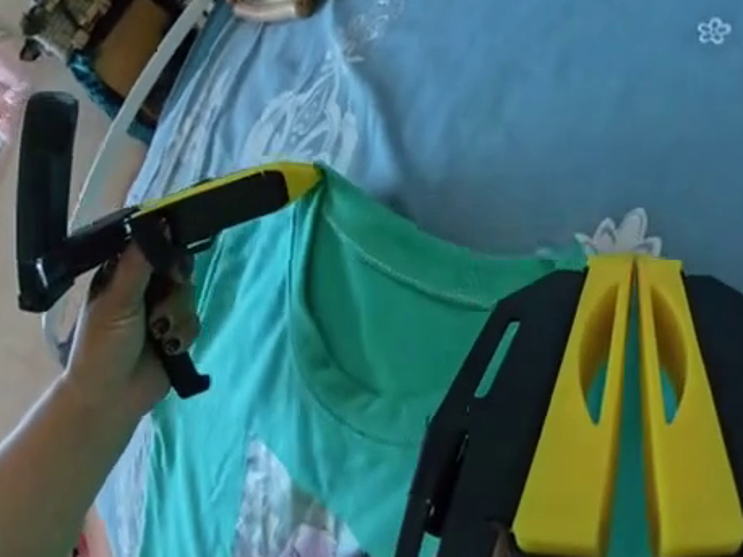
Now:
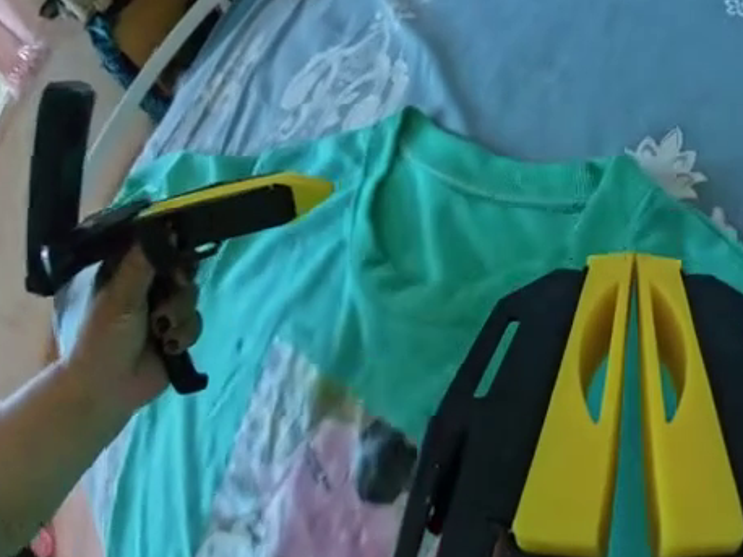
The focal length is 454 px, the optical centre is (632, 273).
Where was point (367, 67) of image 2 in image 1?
[318, 118]
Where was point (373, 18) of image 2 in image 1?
[324, 59]
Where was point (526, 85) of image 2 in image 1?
[471, 149]
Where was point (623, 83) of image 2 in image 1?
[578, 145]
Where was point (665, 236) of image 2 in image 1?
hidden
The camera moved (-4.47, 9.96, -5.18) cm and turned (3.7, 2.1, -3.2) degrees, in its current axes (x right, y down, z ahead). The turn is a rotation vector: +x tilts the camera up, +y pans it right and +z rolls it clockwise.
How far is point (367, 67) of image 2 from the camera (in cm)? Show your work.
In image 1: (318, 118)
Lens distortion: too large to triangulate
Depth by eye ≈ 54.8 cm
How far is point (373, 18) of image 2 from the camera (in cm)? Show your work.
In image 1: (324, 59)
Lens distortion: too large to triangulate
Depth by eye ≈ 60.8 cm
